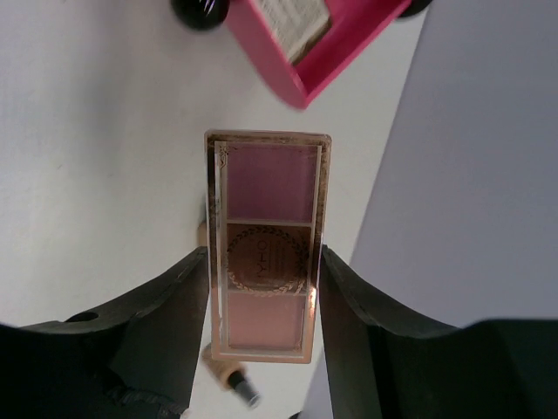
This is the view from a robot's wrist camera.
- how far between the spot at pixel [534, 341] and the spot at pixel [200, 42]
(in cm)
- 33.8cm
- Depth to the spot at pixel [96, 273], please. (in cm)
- 31.6cm
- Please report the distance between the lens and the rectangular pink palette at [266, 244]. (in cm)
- 13.1cm
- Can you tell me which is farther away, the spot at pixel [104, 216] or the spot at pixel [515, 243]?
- The spot at pixel [515, 243]
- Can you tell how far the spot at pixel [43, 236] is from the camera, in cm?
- 27.7cm
